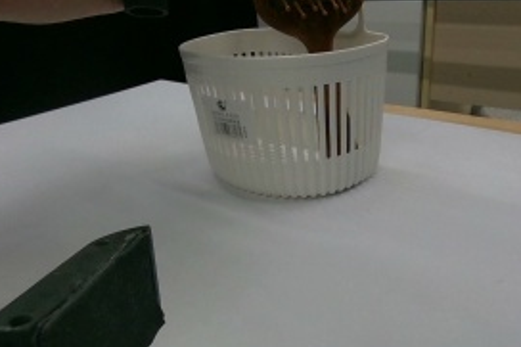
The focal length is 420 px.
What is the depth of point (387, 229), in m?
0.268
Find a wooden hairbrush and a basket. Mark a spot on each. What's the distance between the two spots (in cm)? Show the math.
Wooden hairbrush: pixel (305, 10), depth: about 28.8 cm
Basket: pixel (290, 104), depth: about 26.8 cm
Difference in the image plane: about 7.1 cm
Depth difference = 28.8 - 26.8 = 2.0 cm
Straight-line distance = sqrt(difference in the image plane^2 + depth difference^2) = sqrt(7.1^2 + 2.0^2) = 7.4 cm
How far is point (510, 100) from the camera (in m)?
1.349
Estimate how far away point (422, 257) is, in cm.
24.0
